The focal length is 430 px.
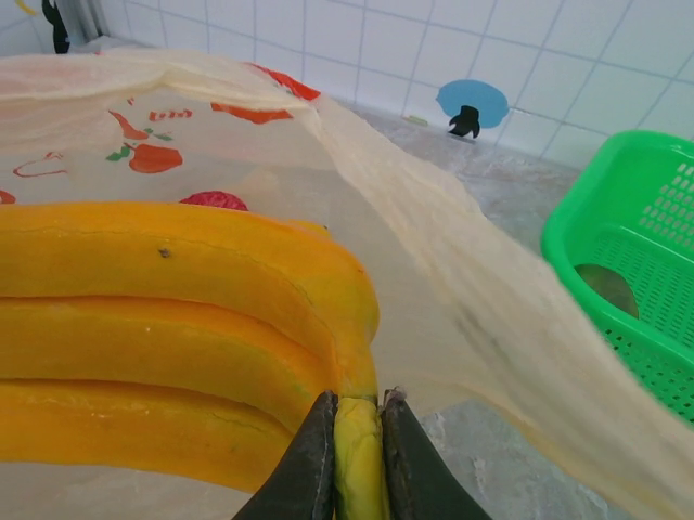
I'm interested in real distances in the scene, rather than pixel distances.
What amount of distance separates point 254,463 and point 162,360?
0.160 feet

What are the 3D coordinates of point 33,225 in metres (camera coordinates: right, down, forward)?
(-0.111, -0.012, 0.146)

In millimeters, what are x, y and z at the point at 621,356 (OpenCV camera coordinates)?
(174, 62, 270)

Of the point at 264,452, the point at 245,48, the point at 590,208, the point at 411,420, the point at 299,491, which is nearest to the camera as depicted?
the point at 299,491

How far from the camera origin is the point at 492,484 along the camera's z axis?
10.78 inches

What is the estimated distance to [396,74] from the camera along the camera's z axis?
54.5 cm

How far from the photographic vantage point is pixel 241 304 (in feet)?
0.479

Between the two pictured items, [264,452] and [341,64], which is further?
[341,64]

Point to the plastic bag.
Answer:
[466,293]

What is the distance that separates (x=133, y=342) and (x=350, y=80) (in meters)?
0.507

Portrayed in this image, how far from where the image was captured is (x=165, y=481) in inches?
9.95

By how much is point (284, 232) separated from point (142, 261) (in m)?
0.052

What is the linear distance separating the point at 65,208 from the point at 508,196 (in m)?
0.423

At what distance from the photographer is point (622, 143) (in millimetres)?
381

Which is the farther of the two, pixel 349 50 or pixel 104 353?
pixel 349 50

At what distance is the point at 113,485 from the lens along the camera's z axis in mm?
248

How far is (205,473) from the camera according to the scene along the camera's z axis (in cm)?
15.2

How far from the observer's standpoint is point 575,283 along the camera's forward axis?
26.5 cm
